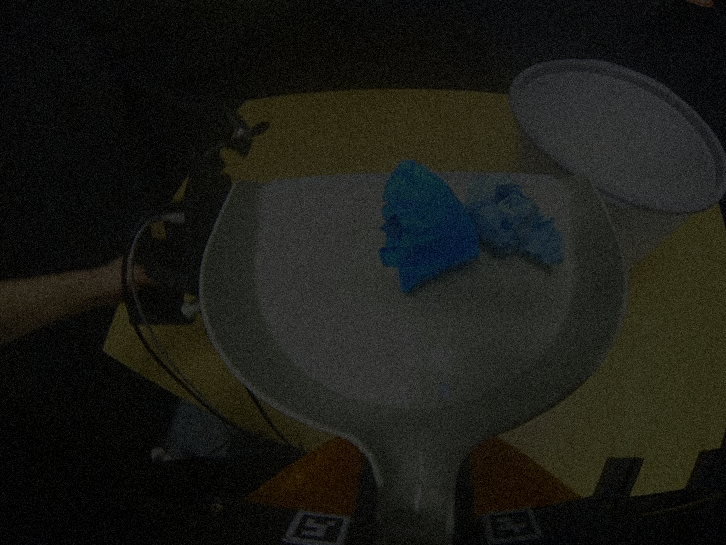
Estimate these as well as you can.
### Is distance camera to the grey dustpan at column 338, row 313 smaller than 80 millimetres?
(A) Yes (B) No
B

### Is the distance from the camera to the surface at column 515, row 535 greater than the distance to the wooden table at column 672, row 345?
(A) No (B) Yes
A

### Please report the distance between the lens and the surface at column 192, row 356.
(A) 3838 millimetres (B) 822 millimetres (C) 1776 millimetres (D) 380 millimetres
D

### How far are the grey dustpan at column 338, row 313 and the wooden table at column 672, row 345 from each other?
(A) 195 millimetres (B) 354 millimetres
B

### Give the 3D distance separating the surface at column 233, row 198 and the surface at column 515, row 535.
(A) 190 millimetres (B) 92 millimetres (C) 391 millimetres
A

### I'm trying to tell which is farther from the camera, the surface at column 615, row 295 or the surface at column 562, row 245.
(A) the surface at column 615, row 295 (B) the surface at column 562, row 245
B

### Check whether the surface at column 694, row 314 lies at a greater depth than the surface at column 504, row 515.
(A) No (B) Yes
B

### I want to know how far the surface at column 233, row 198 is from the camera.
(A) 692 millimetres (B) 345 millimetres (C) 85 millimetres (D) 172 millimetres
D

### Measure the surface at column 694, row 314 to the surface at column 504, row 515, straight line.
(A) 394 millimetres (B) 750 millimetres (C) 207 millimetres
A

